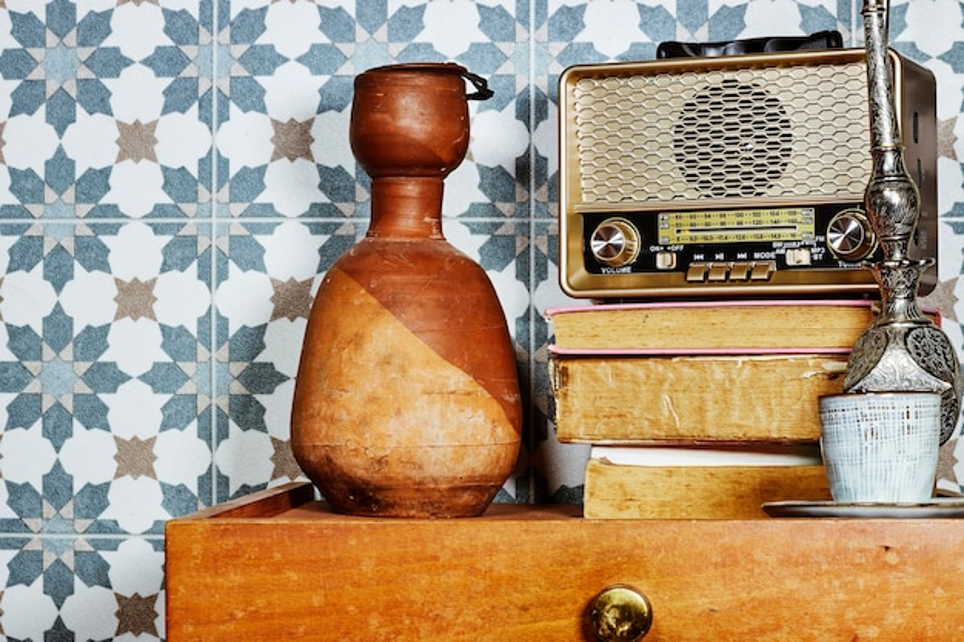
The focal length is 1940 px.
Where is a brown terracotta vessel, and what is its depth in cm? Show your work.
Position in the image: (408, 325)
Edge pixels: (405, 516), (411, 66)
Size in pixels = √((411 - 405)² + (516 - 66)²) = 450 px
Physical size ≈ 27.2 cm
Depth = focal length × physical size / size in pixels = 1940 × 27.2 / 450 = 117.3 cm
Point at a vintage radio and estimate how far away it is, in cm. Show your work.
Position in the image: (732, 176)
Edge pixels: (559, 191), (935, 154)
Size in pixels = √((935 - 559)² + (191 - 154)²) = 378 px
Physical size ≈ 23.2 cm
Depth = focal length × physical size / size in pixels = 1940 × 23.2 / 378 = 119.1 cm
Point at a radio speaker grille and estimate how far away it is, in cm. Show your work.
Position in the image: (723, 133)
Edge pixels: (575, 139), (867, 130)
Size in pixels = √((867 - 575)² + (139 - 130)²) = 292 px
Physical size ≈ 18.0 cm
Depth = focal length × physical size / size in pixels = 1940 × 18.0 / 292 = 119.6 cm
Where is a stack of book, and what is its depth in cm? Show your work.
Position in the image: (701, 402)
Edge pixels: (556, 424), (843, 377)
Size in pixels = √((843 - 556)² + (424 - 377)²) = 291 px
Physical size ≈ 17.3 cm
Depth = focal length × physical size / size in pixels = 1940 × 17.3 / 291 = 115.3 cm
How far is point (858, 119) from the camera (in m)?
1.184
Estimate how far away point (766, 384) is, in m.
1.143
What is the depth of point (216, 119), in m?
1.461
